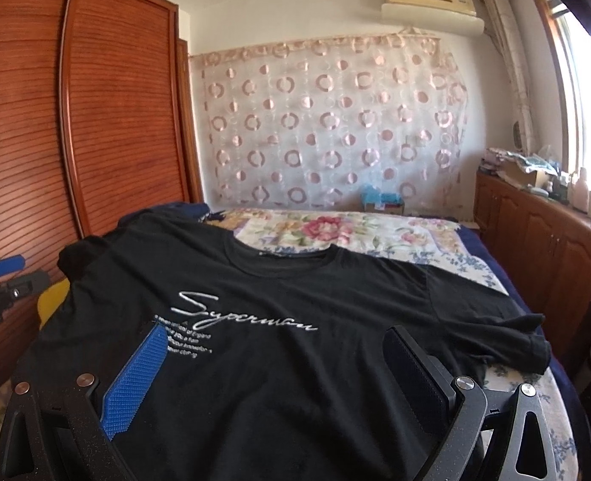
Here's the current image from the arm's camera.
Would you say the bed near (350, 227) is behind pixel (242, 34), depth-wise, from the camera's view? No
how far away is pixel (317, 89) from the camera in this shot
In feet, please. Looks like 6.0 ft.
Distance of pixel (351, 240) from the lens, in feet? It's roughly 3.8 ft from the lens.
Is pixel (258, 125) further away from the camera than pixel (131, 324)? Yes
